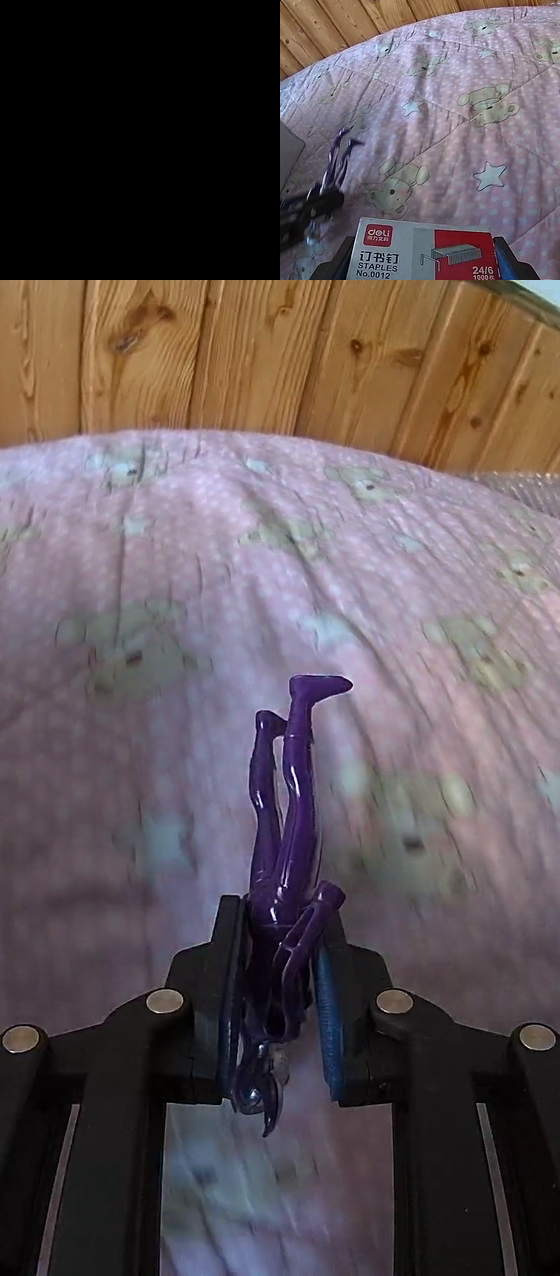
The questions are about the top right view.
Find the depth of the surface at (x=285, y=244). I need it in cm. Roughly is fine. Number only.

12

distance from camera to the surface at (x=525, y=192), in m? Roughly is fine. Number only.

0.16

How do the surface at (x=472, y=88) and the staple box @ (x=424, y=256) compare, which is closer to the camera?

staple box @ (x=424, y=256)

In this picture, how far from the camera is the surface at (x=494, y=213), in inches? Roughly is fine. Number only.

6

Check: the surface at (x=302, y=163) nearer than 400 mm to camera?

Yes

